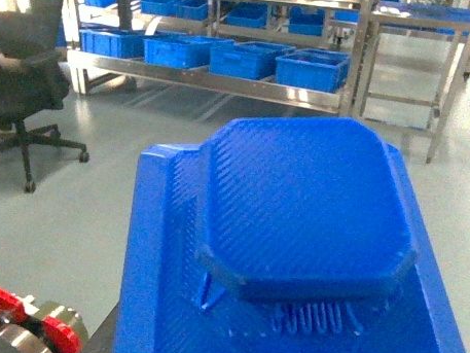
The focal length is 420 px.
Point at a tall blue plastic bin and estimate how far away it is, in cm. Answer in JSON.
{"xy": [284, 306], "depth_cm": 6.1}
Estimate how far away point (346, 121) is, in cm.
7.5
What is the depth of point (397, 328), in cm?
6.2
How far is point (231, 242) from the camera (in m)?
0.061
